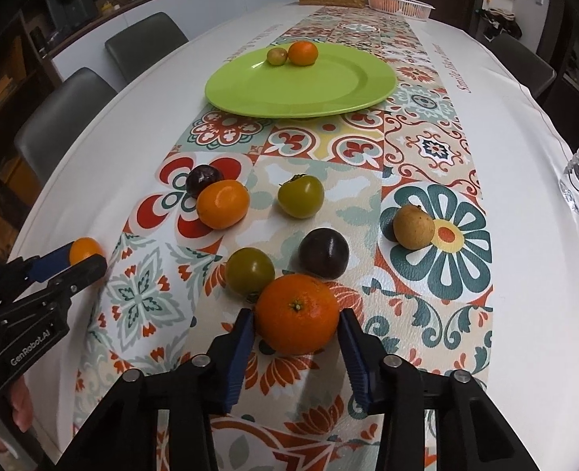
Camera-to-point (145,90) range?
1: 326 millimetres
2: 590 millimetres
1: 326 millimetres
What distance separates point (390,144) from the camera?
1: 187 millimetres
2: 291 millimetres
1: 187 millimetres
If I'm looking through this camera, how far away is point (231,276)?
1: 396 millimetres
2: 224 millimetres
3: 127 millimetres
3: 127 millimetres
What's farther from the viewpoint: point (261,232) or point (440,109)?
1: point (440,109)
2: point (261,232)
1: point (440,109)
Looking at this photo, what's the depth of point (366,236)?
1: 149 millimetres
2: 312 millimetres
1: 149 millimetres
Estimate depth: point (336,188).
1: 238 millimetres
2: 169 millimetres
2: 169 millimetres
How far would I have to move to get from point (231,276) to point (440,109) in a straight line?
1: 180 millimetres
2: 116 millimetres
3: 278 millimetres
4: 75 millimetres
3: 278 millimetres
